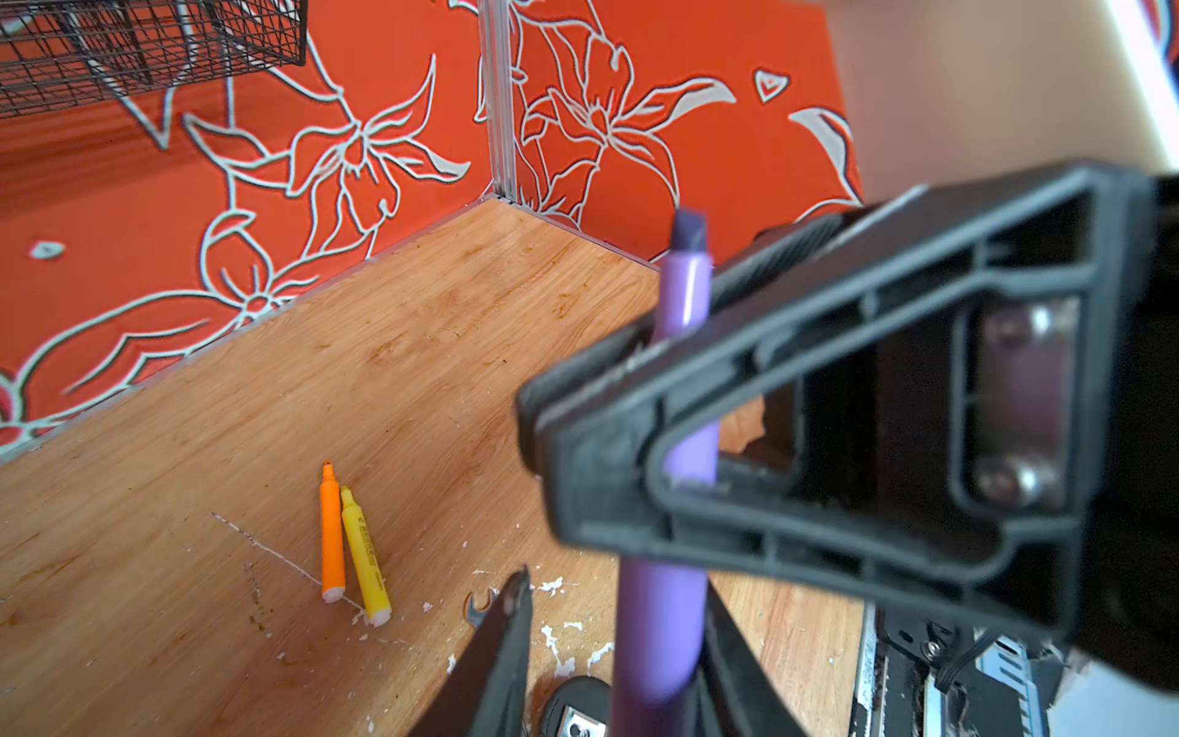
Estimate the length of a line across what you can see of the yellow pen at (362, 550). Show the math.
Real span: about 11.8 cm
Opposite edges: (347, 487), (381, 624)
Apparent span = sqrt((381 - 347)^2 + (624 - 487)^2) = 141 px
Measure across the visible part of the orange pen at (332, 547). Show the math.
Real span: about 11.6 cm
Opposite edges: (331, 464), (334, 602)
Apparent span = sqrt((334 - 331)^2 + (602 - 464)^2) = 138 px
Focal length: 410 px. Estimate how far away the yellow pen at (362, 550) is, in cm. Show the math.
Depth = focal length * real span / apparent span = 410 * 11.8 / 141 = 34.3 cm
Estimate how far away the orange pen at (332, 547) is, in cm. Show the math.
Depth = focal length * real span / apparent span = 410 * 11.6 / 138 = 34.5 cm
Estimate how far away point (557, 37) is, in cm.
62.9
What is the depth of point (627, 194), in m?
0.713
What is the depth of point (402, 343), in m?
0.514
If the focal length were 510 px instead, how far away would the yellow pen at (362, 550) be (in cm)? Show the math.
Depth = focal length * real span / apparent span = 510 * 11.8 / 141 = 42.7 cm
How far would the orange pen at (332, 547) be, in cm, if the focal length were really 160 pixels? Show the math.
Depth = focal length * real span / apparent span = 160 * 11.6 / 138 = 13.4 cm
